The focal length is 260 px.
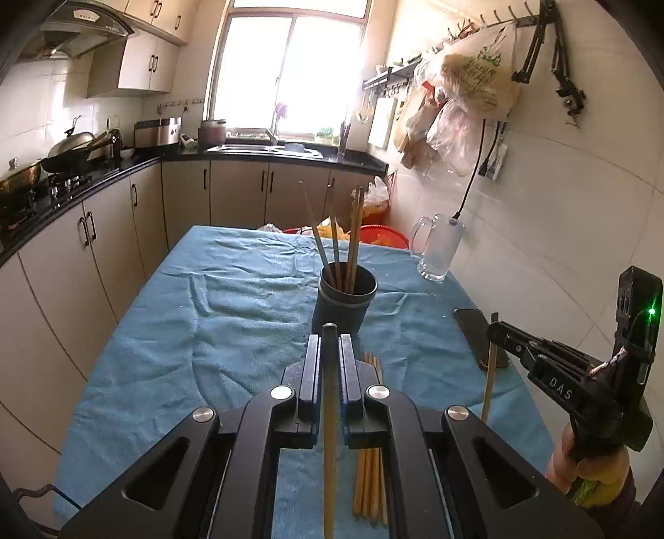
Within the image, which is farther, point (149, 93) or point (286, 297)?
point (149, 93)

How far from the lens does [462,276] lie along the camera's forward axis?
0.77 m

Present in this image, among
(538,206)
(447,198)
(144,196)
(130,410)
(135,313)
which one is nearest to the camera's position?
(130,410)

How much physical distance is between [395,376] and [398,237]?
796 mm

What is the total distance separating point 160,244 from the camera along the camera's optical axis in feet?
4.85

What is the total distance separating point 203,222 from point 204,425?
173.5 cm

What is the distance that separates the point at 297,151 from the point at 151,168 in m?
0.95

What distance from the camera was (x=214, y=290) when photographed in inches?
16.69

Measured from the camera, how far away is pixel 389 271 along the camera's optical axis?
60.1 cm

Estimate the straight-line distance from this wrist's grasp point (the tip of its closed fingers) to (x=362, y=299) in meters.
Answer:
0.21

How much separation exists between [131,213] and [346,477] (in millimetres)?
1476

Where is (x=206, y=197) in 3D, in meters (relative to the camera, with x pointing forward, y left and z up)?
(1.440, 0.793, 0.503)

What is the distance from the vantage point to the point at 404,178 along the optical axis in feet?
4.05

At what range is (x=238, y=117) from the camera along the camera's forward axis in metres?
1.72

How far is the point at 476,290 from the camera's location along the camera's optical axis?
0.69 m

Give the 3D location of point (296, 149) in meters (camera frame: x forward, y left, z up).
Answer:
(1.541, 0.222, 0.846)

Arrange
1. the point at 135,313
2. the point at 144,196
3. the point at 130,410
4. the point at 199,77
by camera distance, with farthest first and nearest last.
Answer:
1. the point at 199,77
2. the point at 144,196
3. the point at 135,313
4. the point at 130,410

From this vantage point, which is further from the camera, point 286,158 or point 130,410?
point 286,158

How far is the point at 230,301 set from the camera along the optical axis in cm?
41.1

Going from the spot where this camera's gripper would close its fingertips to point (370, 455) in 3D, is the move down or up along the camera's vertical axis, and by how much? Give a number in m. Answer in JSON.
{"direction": "down", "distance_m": 0.171}

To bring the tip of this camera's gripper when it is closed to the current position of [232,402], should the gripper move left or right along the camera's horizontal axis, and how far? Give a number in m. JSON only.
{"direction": "left", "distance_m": 0.118}

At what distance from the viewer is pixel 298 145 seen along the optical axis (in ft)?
5.07

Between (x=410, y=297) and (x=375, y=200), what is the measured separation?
0.93m

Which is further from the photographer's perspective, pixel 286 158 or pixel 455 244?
pixel 286 158

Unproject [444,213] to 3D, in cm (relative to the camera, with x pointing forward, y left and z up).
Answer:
(88.1, -43.2, 23.7)

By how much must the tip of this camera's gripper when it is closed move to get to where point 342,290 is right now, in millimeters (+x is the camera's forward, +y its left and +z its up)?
(252, -19, 14)

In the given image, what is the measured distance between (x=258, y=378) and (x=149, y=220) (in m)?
1.48
